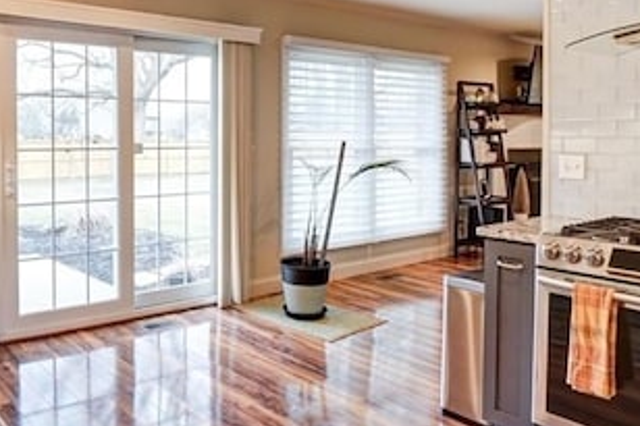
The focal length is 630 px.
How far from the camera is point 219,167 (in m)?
4.62

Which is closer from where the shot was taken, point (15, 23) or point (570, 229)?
point (570, 229)

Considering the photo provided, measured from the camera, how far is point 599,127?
303cm

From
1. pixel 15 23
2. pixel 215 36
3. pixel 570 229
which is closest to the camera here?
pixel 570 229

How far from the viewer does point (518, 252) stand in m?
2.76

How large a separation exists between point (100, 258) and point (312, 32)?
2.57 metres

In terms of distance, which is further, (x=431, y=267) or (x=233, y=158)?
(x=431, y=267)

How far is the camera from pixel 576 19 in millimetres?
3020

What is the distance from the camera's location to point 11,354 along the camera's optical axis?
354cm

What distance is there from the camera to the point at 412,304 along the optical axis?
506 cm

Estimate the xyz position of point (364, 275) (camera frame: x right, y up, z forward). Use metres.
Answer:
(0.37, -0.54, 5.94)

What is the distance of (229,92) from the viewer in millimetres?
4516

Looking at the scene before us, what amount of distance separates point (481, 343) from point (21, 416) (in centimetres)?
209

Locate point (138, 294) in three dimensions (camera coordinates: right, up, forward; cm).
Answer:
(-130, -57, 438)

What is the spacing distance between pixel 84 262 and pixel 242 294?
127cm

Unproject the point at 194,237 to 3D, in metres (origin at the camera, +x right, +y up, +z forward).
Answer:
(-0.96, -0.18, 4.68)

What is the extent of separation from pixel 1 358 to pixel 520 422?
2694 millimetres

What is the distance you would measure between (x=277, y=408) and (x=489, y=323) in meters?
1.05

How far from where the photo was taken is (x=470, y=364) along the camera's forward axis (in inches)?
120

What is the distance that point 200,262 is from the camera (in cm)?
475

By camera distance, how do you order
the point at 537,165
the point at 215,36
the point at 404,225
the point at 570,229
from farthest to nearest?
the point at 537,165 > the point at 404,225 > the point at 215,36 > the point at 570,229

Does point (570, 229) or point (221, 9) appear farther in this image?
point (221, 9)

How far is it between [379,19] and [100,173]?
10.2 ft
